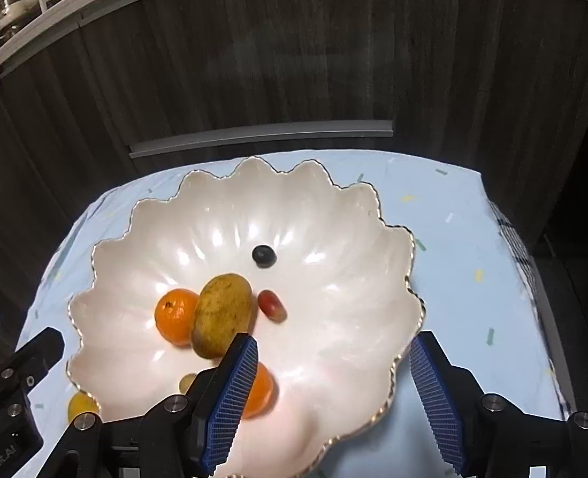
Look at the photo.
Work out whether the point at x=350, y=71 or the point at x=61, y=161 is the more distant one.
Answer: It would be the point at x=61, y=161.
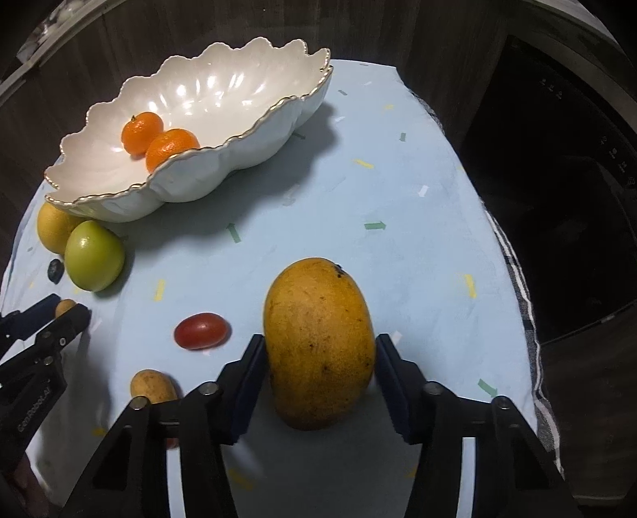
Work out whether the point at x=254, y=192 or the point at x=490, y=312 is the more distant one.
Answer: It would be the point at x=254, y=192.
